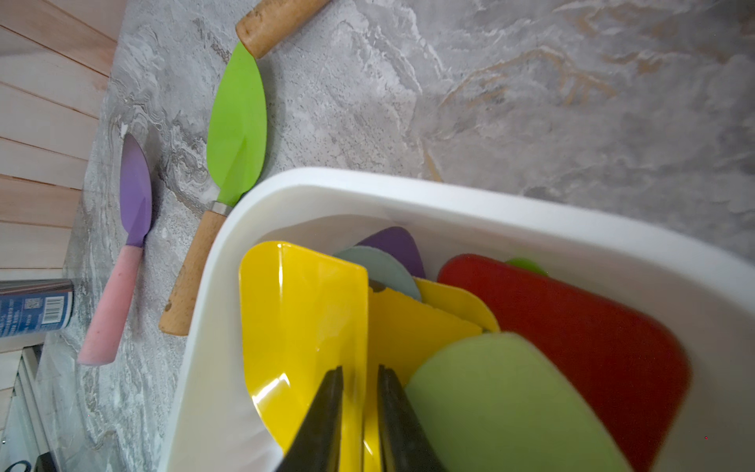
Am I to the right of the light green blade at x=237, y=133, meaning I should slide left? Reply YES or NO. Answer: YES
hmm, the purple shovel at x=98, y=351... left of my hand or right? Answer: Left, no doubt.
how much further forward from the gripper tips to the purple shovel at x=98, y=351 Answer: That'd be 99 millimetres.
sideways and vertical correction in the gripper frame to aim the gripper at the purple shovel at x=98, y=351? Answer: The gripper should go 232 millimetres to the left and 102 millimetres down.
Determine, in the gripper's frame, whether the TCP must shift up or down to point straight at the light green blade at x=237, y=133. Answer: Move the gripper up.
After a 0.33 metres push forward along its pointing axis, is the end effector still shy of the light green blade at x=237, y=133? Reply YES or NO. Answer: NO
